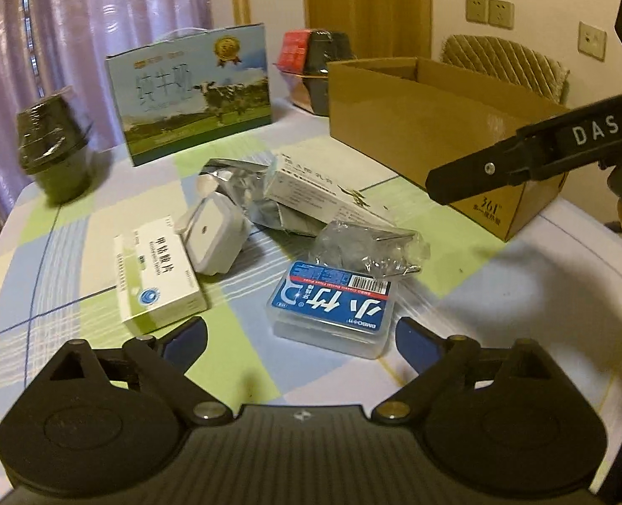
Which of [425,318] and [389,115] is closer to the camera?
[425,318]

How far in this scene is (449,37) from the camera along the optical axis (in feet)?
2.430

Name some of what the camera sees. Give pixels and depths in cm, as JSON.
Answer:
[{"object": "blue-label plastic case", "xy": [331, 314], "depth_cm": 19.7}]

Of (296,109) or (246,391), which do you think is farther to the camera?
(296,109)

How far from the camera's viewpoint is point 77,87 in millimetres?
896

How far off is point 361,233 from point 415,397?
16.2 centimetres

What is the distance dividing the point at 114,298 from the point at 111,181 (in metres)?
0.279

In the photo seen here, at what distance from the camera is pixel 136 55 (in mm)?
355

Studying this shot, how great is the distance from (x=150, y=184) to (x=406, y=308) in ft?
1.267

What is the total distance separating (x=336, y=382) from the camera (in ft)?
0.628

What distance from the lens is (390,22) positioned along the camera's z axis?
73.2cm

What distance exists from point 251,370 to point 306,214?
0.138 meters

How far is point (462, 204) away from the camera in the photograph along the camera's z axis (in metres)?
0.324

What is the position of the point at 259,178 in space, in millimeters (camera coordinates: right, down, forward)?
(-50, -71, 291)

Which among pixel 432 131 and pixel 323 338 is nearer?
pixel 323 338

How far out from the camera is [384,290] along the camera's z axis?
205 mm

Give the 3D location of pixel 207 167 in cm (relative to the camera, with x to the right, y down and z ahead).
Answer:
(-12.0, -9.7, 33.7)

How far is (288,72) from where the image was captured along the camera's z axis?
0.565 metres
